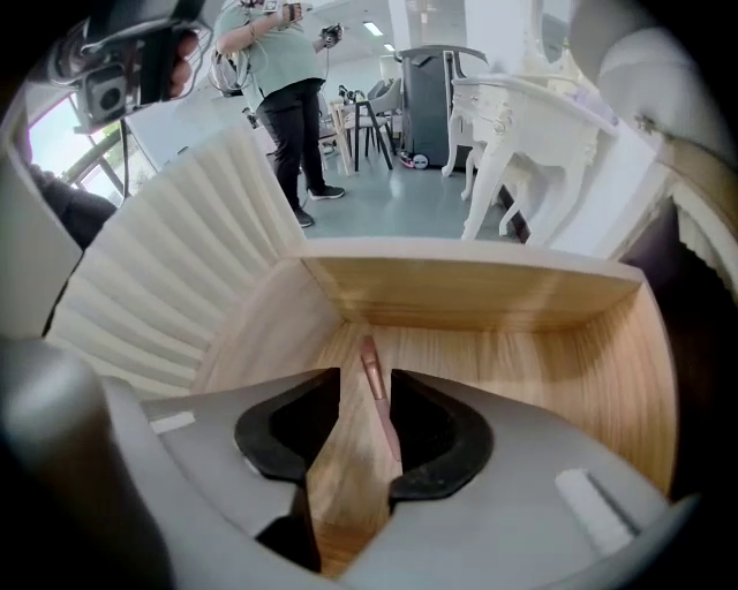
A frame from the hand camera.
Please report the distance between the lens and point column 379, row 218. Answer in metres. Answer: It's about 1.087 m away.
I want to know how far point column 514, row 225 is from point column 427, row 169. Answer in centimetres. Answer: Roughly 92.7 cm in a straight line.
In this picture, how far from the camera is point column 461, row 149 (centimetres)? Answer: 111.2 cm, roughly.
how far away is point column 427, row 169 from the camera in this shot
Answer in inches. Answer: It's 53.4 in away.
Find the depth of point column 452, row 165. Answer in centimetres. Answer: The depth is 118.0 cm.
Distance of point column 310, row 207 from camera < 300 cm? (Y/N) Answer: Y
